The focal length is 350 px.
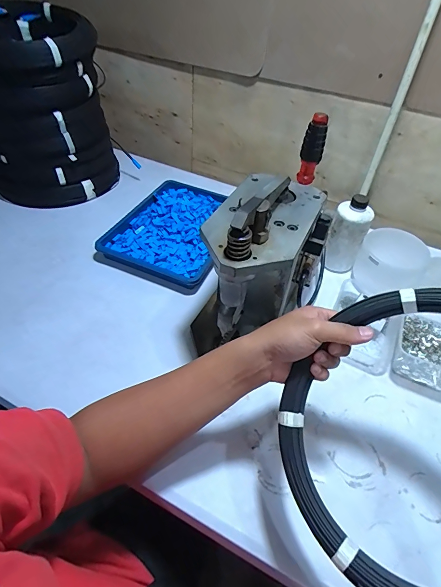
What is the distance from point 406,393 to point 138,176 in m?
0.81

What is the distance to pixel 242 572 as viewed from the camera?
2.990 feet

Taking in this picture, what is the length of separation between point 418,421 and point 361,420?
0.09m

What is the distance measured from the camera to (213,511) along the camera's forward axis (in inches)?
16.77

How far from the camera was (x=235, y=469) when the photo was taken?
1.515ft

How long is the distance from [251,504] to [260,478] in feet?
0.11

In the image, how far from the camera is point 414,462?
48.6 centimetres

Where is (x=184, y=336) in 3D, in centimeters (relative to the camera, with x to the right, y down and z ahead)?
(-6.4, 7.6, 61.3)

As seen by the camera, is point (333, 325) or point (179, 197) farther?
point (179, 197)

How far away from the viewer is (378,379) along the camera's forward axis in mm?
582

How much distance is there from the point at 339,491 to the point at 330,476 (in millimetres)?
20

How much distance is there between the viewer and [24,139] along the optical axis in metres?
0.70

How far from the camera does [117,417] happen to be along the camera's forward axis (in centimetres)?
38.4

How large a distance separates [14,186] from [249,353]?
0.77 meters

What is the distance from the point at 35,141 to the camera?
2.332 ft

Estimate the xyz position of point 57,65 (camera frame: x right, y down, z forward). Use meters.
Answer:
(-0.291, -0.408, 0.621)

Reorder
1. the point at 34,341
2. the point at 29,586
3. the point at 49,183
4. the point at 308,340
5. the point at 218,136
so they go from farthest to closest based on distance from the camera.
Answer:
the point at 218,136 → the point at 49,183 → the point at 34,341 → the point at 308,340 → the point at 29,586

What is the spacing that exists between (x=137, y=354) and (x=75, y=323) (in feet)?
0.42

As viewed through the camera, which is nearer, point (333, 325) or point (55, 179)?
point (333, 325)

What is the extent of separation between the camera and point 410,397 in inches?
22.09

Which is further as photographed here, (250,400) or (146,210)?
(146,210)

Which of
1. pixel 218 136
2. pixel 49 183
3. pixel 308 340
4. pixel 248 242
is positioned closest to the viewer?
pixel 308 340

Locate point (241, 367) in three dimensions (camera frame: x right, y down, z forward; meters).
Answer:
(0.023, 0.081, 0.380)
